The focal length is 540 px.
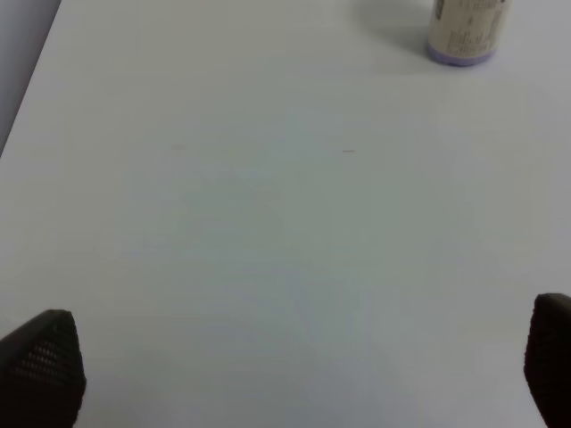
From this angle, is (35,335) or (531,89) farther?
(531,89)

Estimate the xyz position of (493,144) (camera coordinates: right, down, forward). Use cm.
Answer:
(16.7, -5.7, 44.4)

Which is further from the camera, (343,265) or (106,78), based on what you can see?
(106,78)

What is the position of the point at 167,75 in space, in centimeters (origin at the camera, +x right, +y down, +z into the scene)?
(-11.1, -12.8, 50.1)

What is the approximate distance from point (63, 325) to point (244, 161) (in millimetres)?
337

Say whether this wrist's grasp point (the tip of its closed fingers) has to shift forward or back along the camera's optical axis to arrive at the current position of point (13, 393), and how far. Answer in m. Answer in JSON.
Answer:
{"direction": "back", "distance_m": 0.024}

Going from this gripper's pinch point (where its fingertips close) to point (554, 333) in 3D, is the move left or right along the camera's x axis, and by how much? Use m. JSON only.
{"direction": "right", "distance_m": 0.048}

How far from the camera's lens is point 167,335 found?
367mm

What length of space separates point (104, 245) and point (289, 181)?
148 millimetres

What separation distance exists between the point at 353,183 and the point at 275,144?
75 millimetres

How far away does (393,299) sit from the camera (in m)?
0.38

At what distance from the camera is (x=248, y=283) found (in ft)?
1.26

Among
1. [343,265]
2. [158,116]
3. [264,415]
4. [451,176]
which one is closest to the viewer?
[264,415]

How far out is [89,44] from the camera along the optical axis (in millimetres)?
527

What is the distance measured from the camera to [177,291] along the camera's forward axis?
0.39 metres

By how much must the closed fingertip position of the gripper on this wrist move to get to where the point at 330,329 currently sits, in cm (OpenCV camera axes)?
(2.5, 4.9, 24.5)

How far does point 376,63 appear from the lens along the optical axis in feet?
1.64

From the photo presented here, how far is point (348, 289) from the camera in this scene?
0.38 meters

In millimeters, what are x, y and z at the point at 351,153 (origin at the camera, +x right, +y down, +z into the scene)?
(51, -50, 445)

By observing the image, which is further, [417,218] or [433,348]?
[417,218]

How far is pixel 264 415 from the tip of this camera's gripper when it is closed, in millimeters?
238

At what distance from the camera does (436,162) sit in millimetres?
437

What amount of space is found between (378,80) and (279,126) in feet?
0.33

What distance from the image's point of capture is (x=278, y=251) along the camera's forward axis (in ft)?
1.31

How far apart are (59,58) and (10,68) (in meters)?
0.06

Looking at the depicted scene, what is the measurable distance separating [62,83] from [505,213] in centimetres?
39.7

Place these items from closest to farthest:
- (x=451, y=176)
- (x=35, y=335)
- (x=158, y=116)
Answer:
(x=35, y=335) < (x=451, y=176) < (x=158, y=116)
